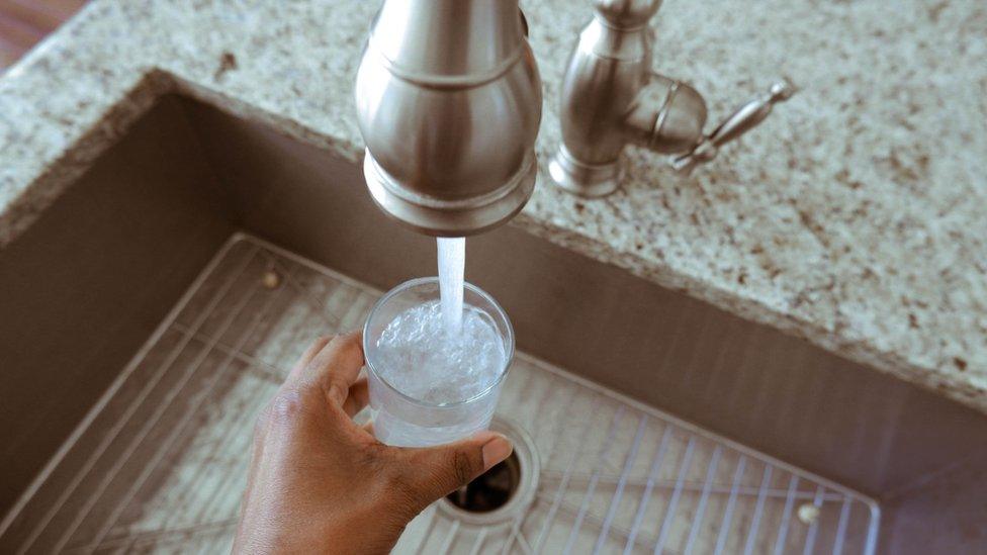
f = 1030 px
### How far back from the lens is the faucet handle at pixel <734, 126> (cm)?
54.2

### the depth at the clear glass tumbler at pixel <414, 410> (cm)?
54.0

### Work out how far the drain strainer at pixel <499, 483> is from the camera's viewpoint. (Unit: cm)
70.2

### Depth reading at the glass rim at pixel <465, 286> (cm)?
54.8

